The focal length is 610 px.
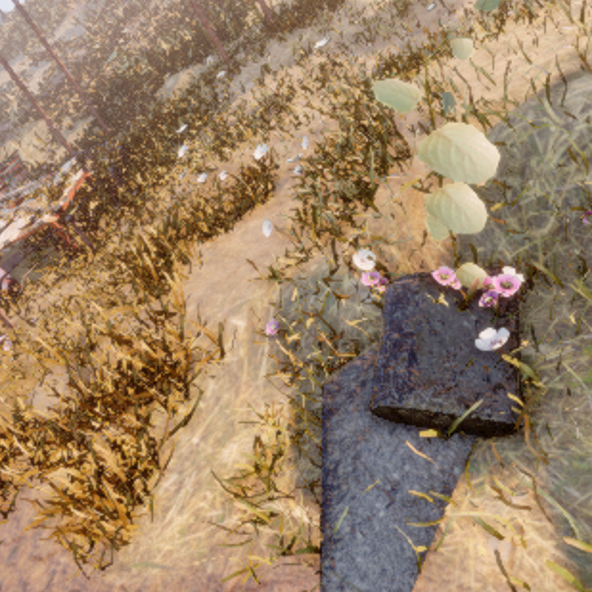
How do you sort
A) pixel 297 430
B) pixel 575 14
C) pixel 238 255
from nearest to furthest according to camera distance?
pixel 297 430, pixel 575 14, pixel 238 255

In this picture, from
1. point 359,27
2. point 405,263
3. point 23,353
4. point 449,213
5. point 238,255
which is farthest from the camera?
point 359,27

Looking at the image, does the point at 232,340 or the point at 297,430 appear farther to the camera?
the point at 232,340

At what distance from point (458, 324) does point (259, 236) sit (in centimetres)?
403

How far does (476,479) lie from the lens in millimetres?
3490

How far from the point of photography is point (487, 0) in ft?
8.51

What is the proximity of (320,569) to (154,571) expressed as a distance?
1.53 metres

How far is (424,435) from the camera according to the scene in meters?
3.57

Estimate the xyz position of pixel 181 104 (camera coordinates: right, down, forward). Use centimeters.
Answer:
(-277, -465, 1472)

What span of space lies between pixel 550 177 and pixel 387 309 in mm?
1604

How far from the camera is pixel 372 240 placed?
5159 millimetres

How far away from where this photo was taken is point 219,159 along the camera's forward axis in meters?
10.6

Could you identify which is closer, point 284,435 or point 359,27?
point 284,435

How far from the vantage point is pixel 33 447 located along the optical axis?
18.5 ft

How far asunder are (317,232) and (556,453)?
10.2 ft

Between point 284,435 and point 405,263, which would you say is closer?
point 284,435

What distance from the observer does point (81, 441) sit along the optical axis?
5.38 meters

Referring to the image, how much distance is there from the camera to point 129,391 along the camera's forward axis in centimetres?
562

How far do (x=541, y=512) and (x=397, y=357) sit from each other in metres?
1.19

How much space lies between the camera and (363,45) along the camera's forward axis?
38.8 ft

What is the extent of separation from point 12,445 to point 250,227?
376cm

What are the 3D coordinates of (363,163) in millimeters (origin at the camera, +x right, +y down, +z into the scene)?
(654, -1290, 5879)

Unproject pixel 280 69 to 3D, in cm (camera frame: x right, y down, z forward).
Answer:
(-32, -490, 1307)
